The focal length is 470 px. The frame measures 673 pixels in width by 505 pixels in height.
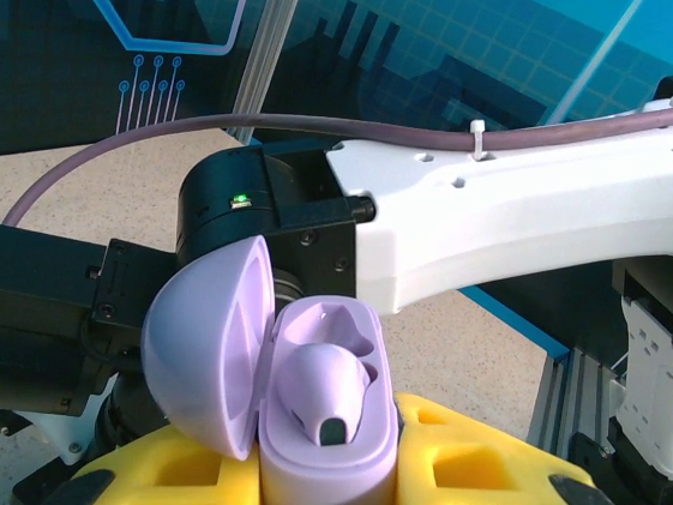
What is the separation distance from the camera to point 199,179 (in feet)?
0.60

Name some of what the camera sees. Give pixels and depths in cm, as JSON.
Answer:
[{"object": "charging case", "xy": [299, 461], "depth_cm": 6.5}]

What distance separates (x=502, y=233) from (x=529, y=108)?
60.0 cm

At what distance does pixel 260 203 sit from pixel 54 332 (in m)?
0.09

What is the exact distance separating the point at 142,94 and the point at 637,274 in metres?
0.69

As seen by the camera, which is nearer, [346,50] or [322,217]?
[322,217]

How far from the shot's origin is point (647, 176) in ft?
0.61

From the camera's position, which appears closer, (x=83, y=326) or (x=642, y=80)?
(x=83, y=326)

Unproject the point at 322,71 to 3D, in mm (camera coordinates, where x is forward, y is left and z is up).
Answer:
(839, 26, 327)

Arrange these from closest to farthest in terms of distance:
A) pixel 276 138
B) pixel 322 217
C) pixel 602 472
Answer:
pixel 322 217, pixel 602 472, pixel 276 138

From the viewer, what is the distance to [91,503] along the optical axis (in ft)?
0.20

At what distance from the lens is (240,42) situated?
32.31 inches

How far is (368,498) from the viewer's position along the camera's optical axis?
0.07 meters

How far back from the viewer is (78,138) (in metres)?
0.66

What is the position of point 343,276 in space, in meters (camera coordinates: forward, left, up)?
(0.164, -0.002, -0.008)

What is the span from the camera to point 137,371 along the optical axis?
0.618 ft

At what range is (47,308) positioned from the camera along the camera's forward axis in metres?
0.16

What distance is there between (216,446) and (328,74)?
843mm
